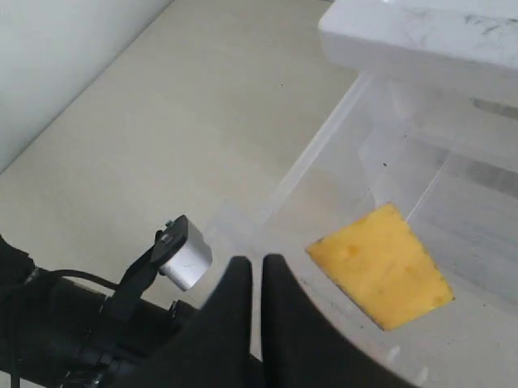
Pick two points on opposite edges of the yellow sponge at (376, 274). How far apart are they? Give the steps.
True span ≈ 3.4 cm
Endpoints: (347, 295), (422, 244)
Apparent span = sqrt((422 - 347)^2 + (295 - 244)^2) = 91 px
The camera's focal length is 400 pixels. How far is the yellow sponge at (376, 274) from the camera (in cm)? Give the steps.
Distance from the camera = focal length * true span / apparent span = 400 * 3.4 / 91 = 14.9 cm
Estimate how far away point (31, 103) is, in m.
0.648
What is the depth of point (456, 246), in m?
0.294
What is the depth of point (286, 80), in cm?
50.5
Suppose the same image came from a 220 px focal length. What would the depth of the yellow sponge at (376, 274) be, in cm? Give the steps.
Distance from the camera = focal length * true span / apparent span = 220 * 3.4 / 91 = 8.2 cm
